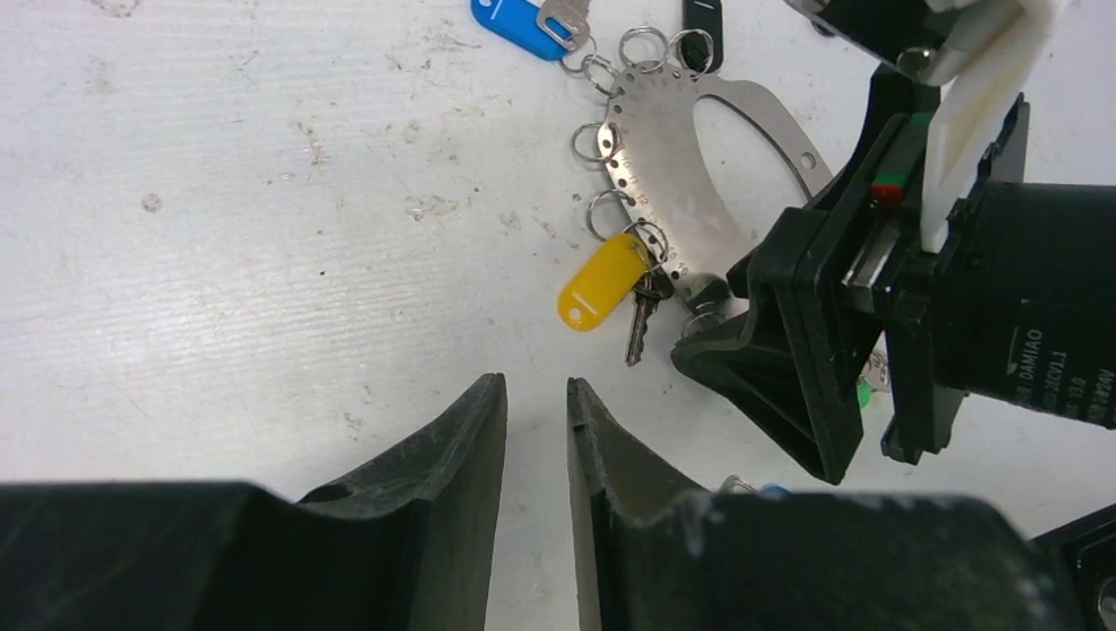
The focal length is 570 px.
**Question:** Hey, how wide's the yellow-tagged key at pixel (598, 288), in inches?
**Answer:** 0.9 in

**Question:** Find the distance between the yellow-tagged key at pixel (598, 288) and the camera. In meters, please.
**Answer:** 0.250 m

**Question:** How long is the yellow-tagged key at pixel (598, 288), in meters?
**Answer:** 0.051 m

